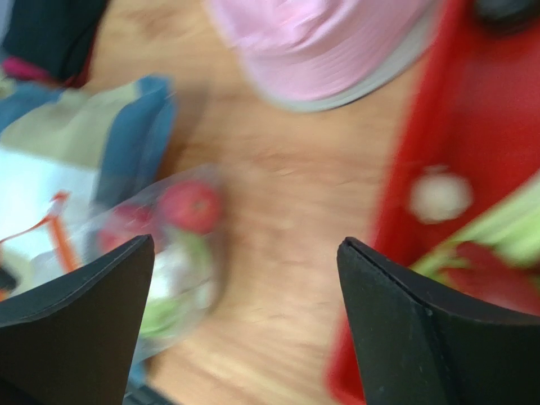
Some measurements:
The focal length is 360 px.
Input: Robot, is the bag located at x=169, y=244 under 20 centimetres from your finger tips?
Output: No.
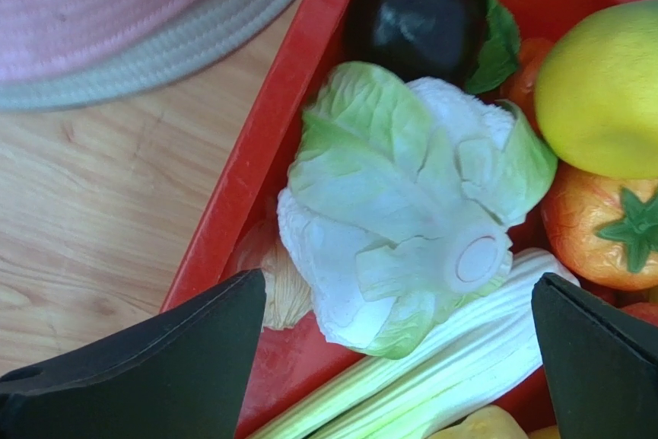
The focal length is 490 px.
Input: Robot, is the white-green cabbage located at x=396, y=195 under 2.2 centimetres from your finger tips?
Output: No.
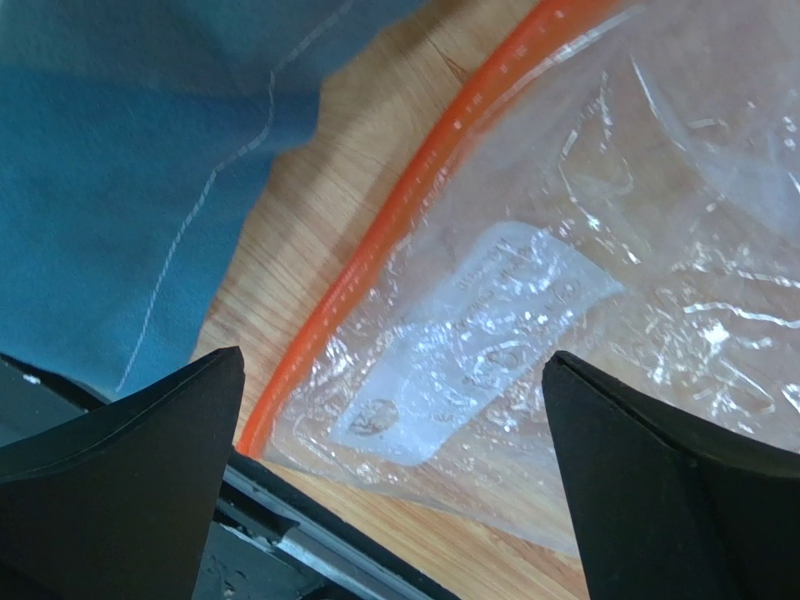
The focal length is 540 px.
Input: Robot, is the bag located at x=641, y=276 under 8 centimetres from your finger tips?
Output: No.
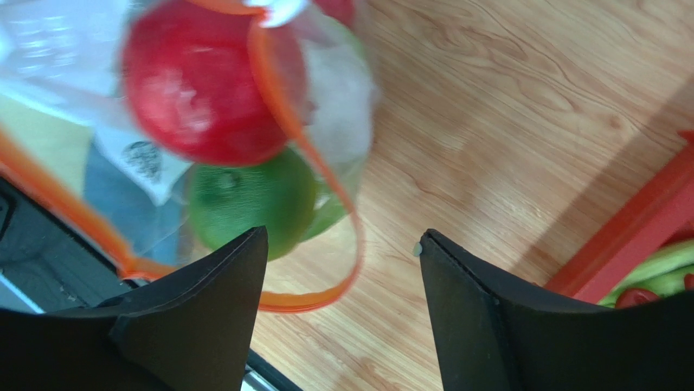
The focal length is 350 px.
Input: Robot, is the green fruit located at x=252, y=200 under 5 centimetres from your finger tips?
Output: No.
